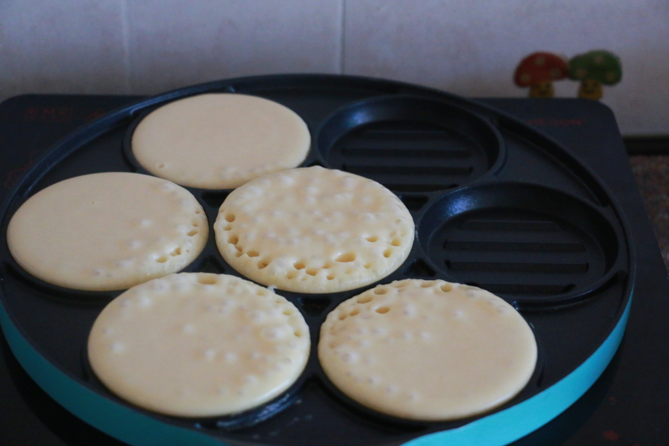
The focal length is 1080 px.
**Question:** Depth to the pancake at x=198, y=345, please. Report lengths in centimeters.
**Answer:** Approximately 38.6 cm.

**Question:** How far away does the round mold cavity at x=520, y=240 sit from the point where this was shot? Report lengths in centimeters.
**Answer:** Roughly 45.9 cm.

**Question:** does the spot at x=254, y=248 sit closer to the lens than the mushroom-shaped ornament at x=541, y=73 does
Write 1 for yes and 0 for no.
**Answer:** 1

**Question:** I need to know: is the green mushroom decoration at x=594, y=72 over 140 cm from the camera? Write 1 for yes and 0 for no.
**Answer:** 0

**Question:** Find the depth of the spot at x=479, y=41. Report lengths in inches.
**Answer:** Close to 22.8 in.

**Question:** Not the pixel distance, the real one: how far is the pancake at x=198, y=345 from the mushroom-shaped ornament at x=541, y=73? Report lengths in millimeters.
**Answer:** Best guess: 290 mm.

